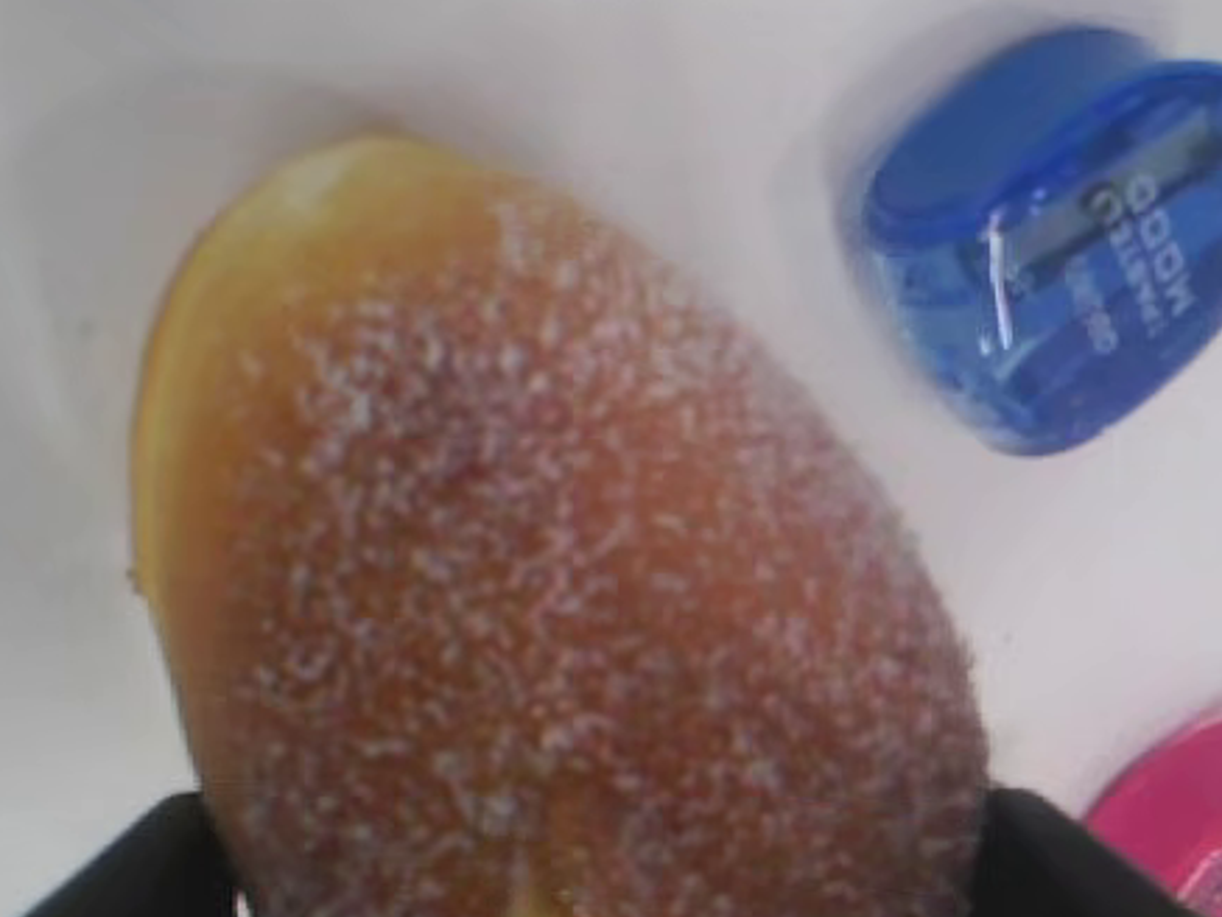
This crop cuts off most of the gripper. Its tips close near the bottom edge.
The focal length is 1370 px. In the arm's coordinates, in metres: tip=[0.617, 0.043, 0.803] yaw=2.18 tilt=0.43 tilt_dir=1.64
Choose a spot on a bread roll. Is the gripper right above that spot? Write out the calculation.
Bread roll: pixel (560, 742)
Spot straight below the gripper: (602, 890)
Gap right in the picture ~ -0.007 m
Gap up in the picture ~ 0.028 m
Picture right, in the arm's axes = (cos(yaw), sin(yaw)) = (cos(2.18), sin(2.18)) = (-0.572, 0.820)
Picture up, in the arm's axes = (-sin(yaw), cos(yaw)) = (-0.820, -0.572)
Move = gap right * picture right + gap up * picture up = -0.007 * (-0.572, 0.820) + 0.028 * (-0.820, -0.572) = (-0.019, -0.022) m
Goal = tip + move = (0.617, 0.043) + (-0.019, -0.022) = (0.598, 0.021) m
Distance to move = sqrt((-0.019)**2 + (-0.022)**2) = 0.029 m
Lined up (within 0.02 m)? 0.029 >= 0.02, so no
